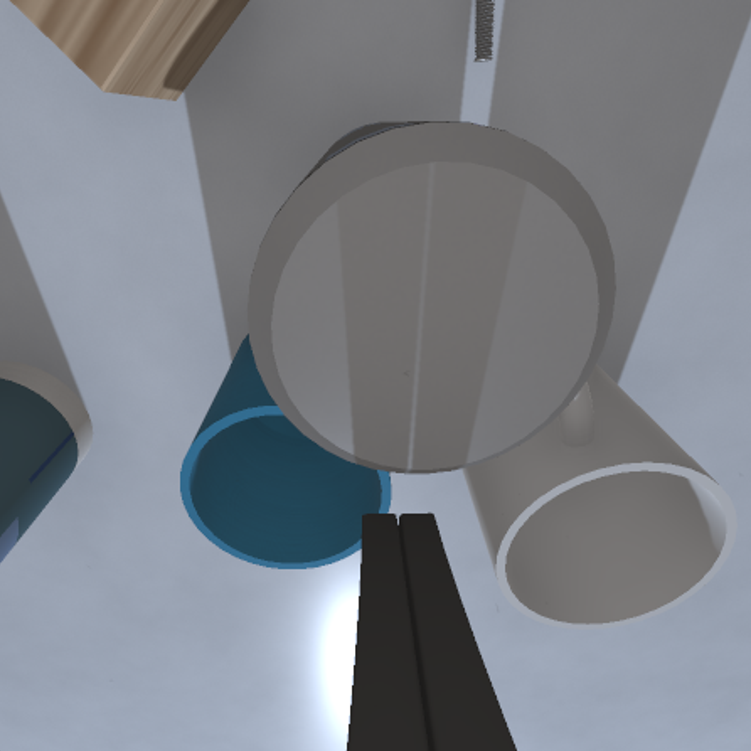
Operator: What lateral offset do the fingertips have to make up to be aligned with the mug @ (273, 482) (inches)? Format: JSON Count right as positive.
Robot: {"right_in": -1.6}
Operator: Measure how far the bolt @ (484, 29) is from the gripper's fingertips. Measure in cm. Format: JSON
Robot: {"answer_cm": 15.5}
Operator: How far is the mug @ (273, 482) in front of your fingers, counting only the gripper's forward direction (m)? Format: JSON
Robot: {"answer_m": 0.084}
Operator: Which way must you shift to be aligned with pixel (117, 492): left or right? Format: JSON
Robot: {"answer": "left"}
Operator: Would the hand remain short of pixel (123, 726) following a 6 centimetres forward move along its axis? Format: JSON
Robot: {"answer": true}
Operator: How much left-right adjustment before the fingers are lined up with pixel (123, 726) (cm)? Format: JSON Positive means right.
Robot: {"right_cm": -17.9}
